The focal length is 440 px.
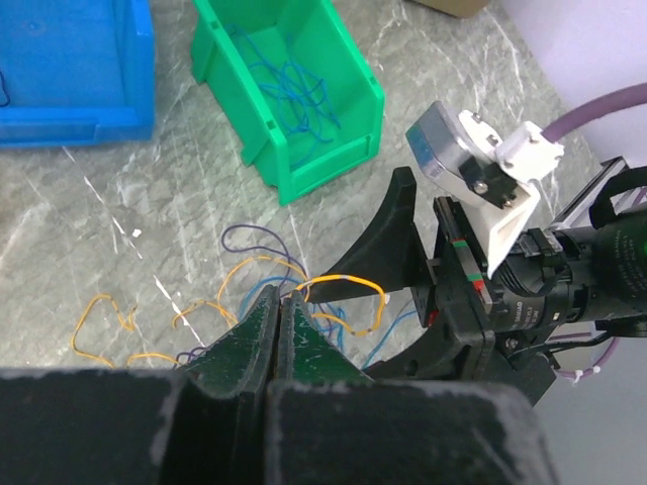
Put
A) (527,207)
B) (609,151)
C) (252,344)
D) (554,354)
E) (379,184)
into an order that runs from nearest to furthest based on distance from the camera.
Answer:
1. (252,344)
2. (527,207)
3. (379,184)
4. (554,354)
5. (609,151)

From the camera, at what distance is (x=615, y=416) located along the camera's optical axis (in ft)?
1.811

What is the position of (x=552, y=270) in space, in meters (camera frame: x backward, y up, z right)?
(-0.244, -0.015, 0.125)

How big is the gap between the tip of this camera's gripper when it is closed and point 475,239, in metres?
0.117

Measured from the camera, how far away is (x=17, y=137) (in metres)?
0.300

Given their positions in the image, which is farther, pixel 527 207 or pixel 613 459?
pixel 613 459

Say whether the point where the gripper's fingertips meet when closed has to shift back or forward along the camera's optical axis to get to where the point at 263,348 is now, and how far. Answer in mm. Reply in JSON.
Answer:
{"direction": "back", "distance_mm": 58}

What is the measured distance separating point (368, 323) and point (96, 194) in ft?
0.890

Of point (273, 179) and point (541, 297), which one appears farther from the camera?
point (273, 179)

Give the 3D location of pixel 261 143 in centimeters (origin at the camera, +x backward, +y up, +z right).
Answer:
(-35.7, 8.1, -5.2)

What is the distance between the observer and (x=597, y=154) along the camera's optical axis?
68.7cm

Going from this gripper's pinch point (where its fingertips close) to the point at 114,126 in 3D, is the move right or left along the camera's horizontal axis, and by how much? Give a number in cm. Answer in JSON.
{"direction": "left", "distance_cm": 14.1}

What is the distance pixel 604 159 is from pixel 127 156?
68.0 cm

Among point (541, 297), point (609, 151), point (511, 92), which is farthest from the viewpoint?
point (609, 151)

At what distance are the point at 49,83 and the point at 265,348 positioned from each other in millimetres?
363

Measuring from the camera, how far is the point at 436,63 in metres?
0.545

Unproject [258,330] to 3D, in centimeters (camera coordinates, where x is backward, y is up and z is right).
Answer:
(-10.1, -2.1, -1.5)

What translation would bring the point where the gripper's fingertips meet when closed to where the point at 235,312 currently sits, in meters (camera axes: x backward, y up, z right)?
(-0.227, -0.043, -0.064)

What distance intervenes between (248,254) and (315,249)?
6.8 centimetres

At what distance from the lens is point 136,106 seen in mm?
309

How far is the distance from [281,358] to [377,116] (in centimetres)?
35.1

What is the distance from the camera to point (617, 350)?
1.893 feet

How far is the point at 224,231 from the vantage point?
383 mm

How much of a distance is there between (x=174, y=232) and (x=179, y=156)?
2.77 inches

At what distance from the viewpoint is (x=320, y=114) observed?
0.449 metres

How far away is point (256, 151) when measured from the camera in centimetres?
37.3

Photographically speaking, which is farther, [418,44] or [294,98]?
[418,44]
